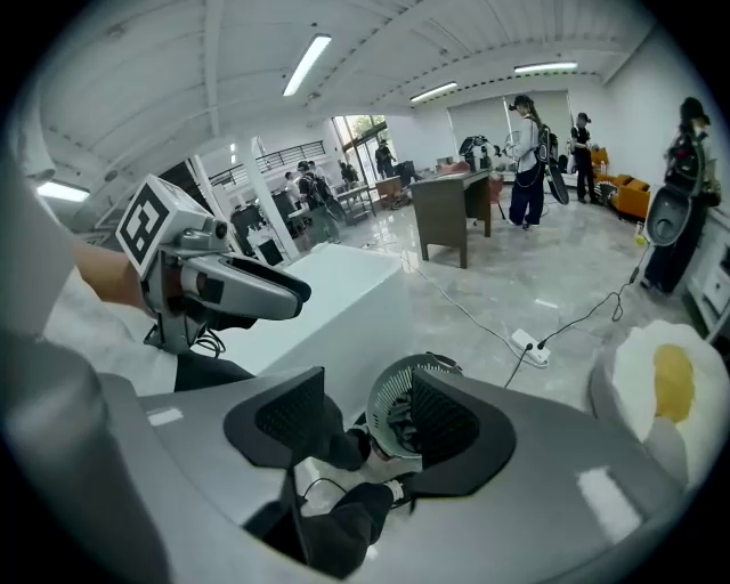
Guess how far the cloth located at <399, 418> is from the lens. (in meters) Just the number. 0.571
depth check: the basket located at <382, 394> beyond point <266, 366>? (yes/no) Yes.
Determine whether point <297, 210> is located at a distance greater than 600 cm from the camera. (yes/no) No.
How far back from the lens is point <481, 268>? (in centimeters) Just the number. 128.6
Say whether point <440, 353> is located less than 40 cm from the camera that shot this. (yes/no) No.
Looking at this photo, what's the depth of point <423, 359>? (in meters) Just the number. 0.596
